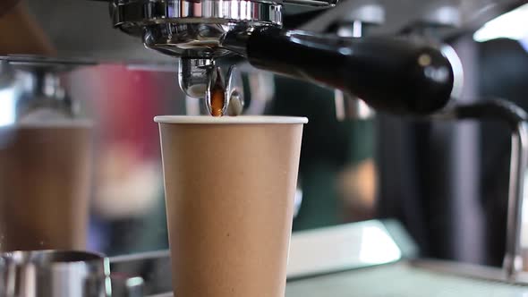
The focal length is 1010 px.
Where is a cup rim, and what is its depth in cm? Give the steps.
Location: (227, 119)
Endpoints: (154, 119), (306, 119)
Apparent size = 306 − 154 = 152 px
Real size ≈ 9.0 cm
Distance from the camera = focal length × real size ÷ apparent size = 1010 × 9.0 ÷ 152 = 59.8 cm
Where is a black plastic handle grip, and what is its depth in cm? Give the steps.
Location: (359, 67)
Endpoints: (248, 44), (452, 87)
Apparent size = √((452 − 248)² + (87 − 44)²) = 208 px
Real size ≈ 10.4 cm
Distance from the camera = focal length × real size ÷ apparent size = 1010 × 10.4 ÷ 208 = 50.5 cm
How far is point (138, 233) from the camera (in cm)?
80.1
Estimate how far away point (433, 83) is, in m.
0.49
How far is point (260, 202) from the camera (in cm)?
61.7
